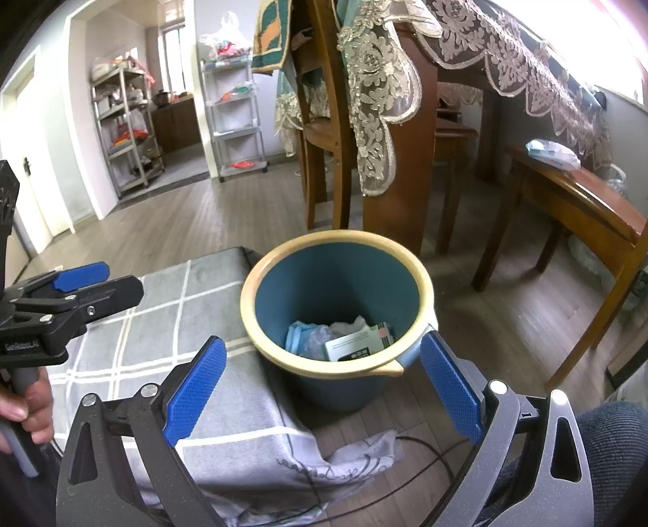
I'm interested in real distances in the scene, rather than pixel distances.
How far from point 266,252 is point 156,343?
1.899ft

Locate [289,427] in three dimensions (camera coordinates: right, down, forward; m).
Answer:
(-0.039, 0.176, 0.233)

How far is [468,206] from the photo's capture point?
1.041 m

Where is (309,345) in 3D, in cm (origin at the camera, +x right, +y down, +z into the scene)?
(-2.5, 13.0, 40.2)

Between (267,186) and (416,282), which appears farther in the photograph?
(267,186)

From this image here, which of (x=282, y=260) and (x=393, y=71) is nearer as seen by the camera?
(x=393, y=71)

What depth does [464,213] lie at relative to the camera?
3.259 feet

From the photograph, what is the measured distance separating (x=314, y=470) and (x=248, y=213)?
1074mm

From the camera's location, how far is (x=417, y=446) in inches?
14.00

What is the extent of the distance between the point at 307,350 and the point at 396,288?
182 mm

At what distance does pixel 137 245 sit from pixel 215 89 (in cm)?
112.4

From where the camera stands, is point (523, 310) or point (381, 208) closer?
point (381, 208)

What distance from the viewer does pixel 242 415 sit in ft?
0.745

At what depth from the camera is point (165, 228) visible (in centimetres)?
110.4

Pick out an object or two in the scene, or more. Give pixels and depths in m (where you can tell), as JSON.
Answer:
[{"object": "green-and-white carton", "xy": [351, 345], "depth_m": 0.388}, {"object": "low wooden bench", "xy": [575, 199]}, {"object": "grey checked cushion", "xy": [178, 308], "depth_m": 0.357}, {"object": "plastic packet", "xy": [551, 153]}, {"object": "blue mask", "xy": [296, 333], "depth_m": 0.454}]

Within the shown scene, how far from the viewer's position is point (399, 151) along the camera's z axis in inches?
13.30

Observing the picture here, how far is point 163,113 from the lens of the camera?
238.2 centimetres

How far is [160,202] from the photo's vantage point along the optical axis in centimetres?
141.4
